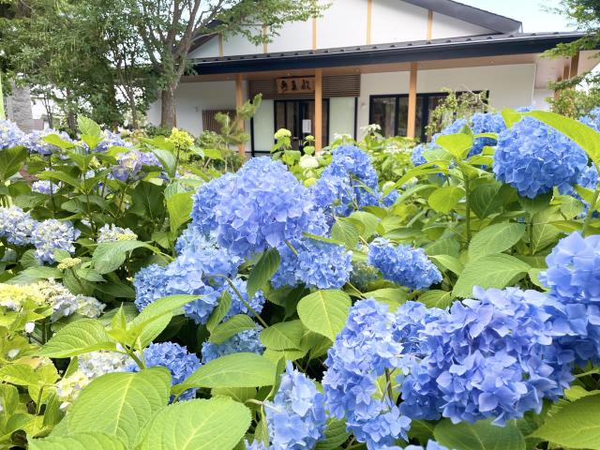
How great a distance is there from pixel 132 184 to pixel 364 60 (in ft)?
34.6

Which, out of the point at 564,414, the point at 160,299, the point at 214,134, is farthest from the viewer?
the point at 214,134

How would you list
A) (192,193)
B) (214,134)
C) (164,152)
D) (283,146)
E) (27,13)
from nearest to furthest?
(192,193), (164,152), (283,146), (214,134), (27,13)

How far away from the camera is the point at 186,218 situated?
1.24 m

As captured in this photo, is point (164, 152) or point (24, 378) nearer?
point (24, 378)

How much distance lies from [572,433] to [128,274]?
1.35 m

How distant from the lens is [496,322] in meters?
0.44

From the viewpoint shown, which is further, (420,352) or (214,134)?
(214,134)

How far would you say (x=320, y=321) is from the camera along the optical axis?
2.48 ft

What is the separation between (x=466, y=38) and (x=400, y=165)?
31.6ft

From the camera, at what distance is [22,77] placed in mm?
11555

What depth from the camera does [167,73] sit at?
1135cm

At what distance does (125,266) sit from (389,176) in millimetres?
1780

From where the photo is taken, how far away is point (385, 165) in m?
2.62

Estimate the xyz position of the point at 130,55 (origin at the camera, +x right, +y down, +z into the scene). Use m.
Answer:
(-4.28, -4.28, 11.12)

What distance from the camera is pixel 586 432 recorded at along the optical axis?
45 centimetres

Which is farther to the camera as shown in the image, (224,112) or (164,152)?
(224,112)

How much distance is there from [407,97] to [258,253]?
41.3 ft

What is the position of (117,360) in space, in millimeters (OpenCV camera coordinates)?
(-355, 264, 855)

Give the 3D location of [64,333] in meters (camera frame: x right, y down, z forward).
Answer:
(-0.39, 0.18, 0.72)

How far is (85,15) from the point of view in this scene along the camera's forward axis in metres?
10.1

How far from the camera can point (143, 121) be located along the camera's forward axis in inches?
519

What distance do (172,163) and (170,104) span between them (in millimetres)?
11613
